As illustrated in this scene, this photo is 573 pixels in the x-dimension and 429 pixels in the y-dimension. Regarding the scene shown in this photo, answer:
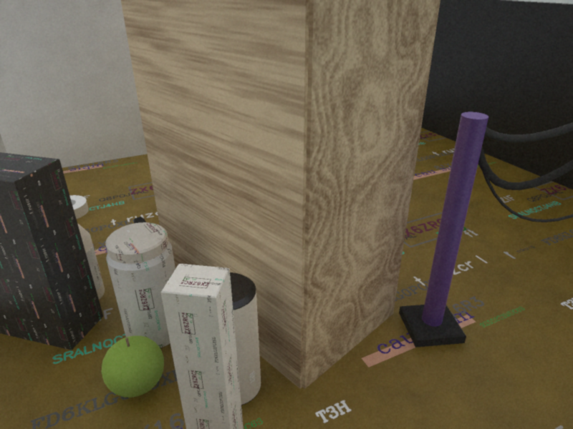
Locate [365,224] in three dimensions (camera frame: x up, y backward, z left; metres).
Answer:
(-0.010, -0.426, -0.078)

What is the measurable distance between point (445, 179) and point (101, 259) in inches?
26.82

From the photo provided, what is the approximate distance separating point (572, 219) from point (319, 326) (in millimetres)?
587

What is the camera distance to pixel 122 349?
1.419ft

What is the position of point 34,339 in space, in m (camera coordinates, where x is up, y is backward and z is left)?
(-0.148, -0.515, 0.300)

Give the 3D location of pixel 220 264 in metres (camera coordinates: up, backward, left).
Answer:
(-0.056, -0.489, 0.074)

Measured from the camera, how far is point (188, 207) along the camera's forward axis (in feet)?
1.638

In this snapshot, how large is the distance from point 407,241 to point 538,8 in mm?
558

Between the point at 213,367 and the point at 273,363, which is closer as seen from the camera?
the point at 213,367

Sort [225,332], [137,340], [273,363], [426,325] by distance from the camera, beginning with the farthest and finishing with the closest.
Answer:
1. [426,325]
2. [273,363]
3. [137,340]
4. [225,332]

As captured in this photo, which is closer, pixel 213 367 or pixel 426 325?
pixel 213 367

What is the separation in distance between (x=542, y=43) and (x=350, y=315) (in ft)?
2.419

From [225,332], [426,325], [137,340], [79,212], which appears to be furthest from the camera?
[79,212]

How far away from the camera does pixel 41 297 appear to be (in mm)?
472

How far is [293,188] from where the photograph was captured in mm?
352

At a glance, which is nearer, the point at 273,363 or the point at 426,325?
the point at 273,363

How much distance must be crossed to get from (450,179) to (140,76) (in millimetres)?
344

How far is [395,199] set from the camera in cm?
45.1

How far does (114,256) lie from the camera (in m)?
0.443

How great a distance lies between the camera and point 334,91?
324 millimetres

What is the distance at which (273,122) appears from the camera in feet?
1.120

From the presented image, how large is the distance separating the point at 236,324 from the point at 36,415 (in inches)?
9.24

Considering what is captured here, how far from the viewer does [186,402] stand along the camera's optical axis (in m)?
0.346
